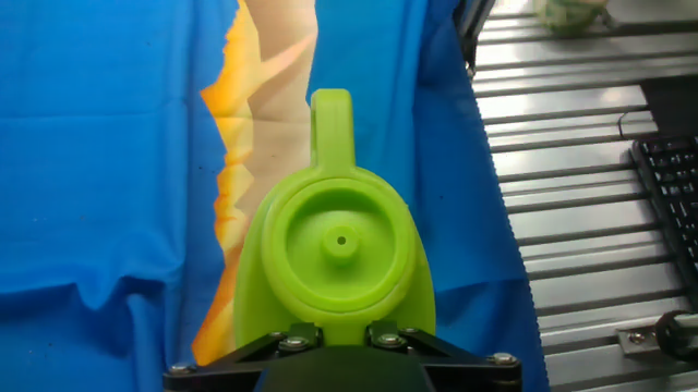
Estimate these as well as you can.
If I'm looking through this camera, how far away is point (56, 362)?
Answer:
19.1 in
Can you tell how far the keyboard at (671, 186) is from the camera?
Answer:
23.1 in
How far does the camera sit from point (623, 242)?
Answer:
22.8 in
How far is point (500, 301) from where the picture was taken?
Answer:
21.1 in
